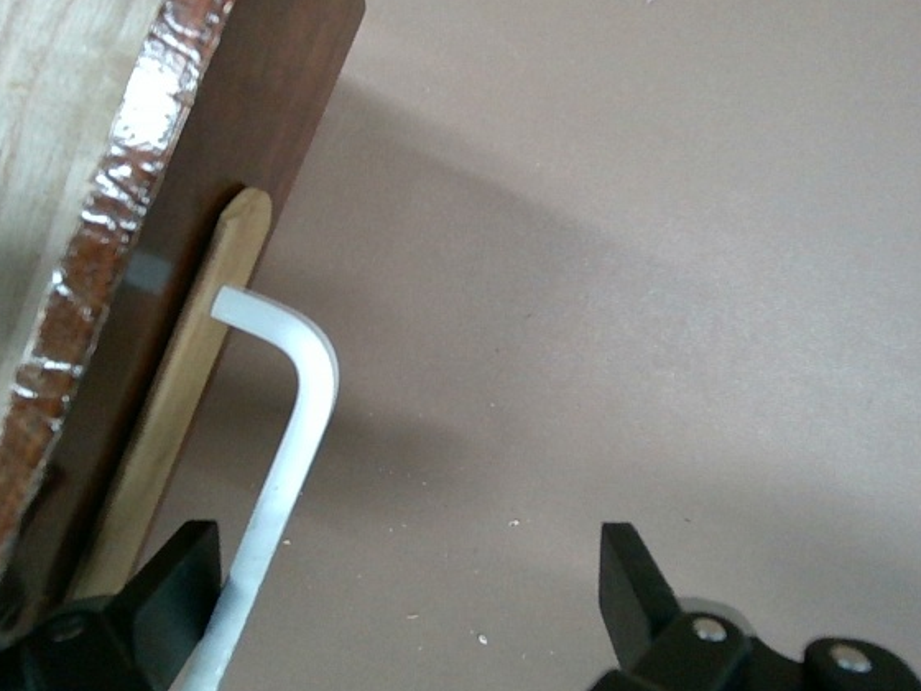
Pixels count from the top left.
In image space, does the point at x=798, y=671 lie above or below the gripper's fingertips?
below
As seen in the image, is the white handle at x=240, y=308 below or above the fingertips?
above
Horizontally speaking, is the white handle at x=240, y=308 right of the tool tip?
no
